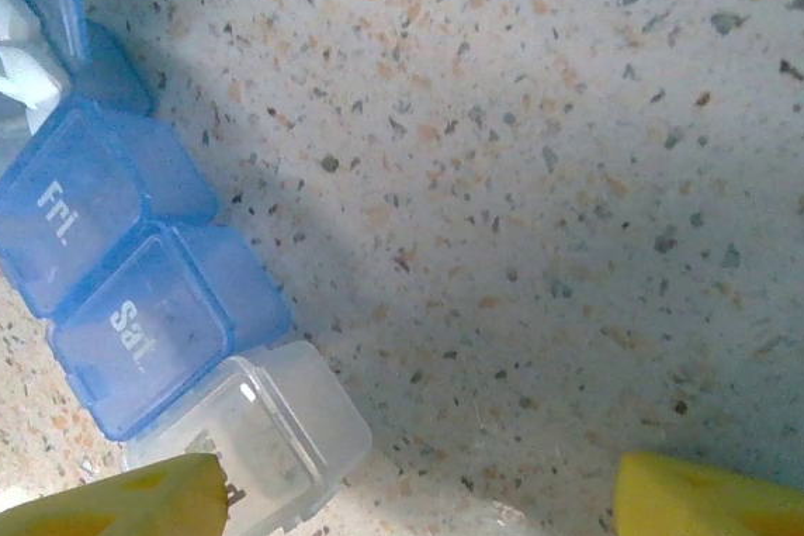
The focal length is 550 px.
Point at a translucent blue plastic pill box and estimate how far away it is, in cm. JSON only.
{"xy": [127, 286], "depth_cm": 10.1}
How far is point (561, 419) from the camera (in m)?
0.097
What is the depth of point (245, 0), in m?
0.112
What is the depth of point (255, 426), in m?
0.096
